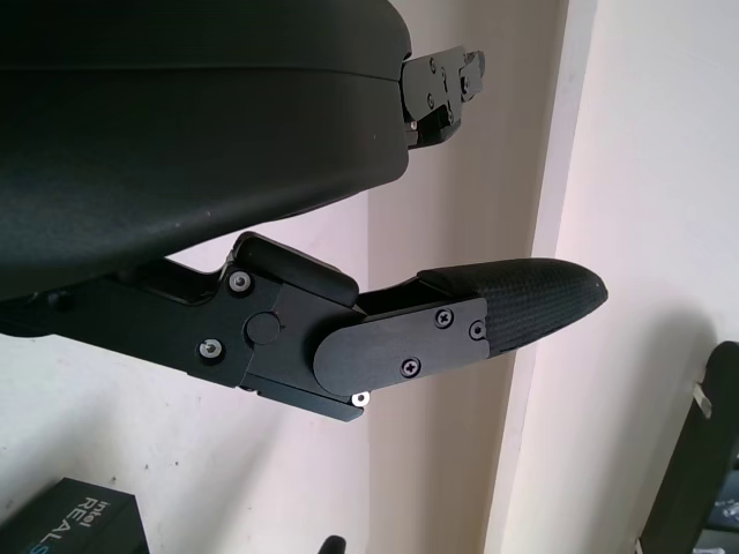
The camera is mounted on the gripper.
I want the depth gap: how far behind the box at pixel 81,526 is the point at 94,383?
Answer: Seen from the camera, the point at 94,383 lies further off than the box at pixel 81,526 by about 32 millimeters.
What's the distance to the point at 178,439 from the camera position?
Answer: From the viewpoint of this photo, the point at 178,439 is 273 millimeters away.
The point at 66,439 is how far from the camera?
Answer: The camera is separated from the point at 66,439 by 197 millimeters.
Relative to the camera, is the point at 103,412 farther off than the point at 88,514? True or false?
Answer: true
